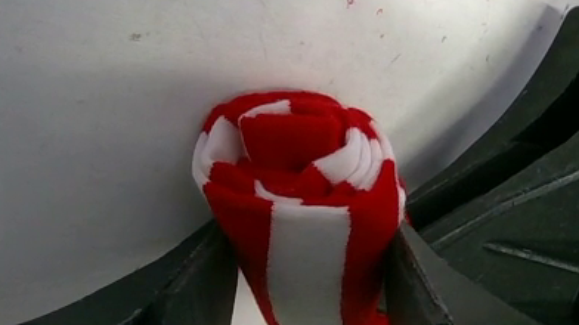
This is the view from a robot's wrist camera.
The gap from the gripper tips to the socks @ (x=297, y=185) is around 28 millimeters.
